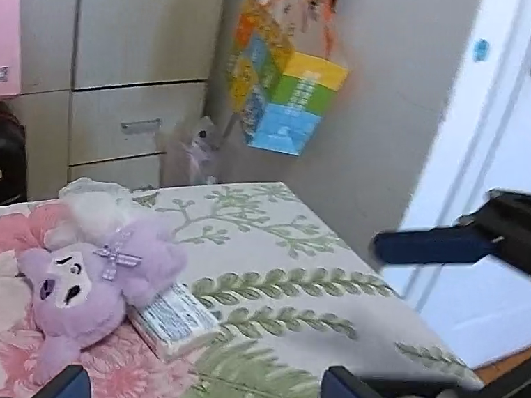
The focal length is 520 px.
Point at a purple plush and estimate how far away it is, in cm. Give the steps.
Position in the image: (83, 284)
Endpoints: (33, 317), (176, 277)
Apparent size = √((176 - 33)² + (317 - 277)²) = 148 px
Actual size ≈ 9.2 cm
Distance = focal length · actual size / apparent size = 520 · 9.2 / 148 = 32.3 cm
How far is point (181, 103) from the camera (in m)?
1.222
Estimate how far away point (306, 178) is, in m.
0.967
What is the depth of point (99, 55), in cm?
103.9
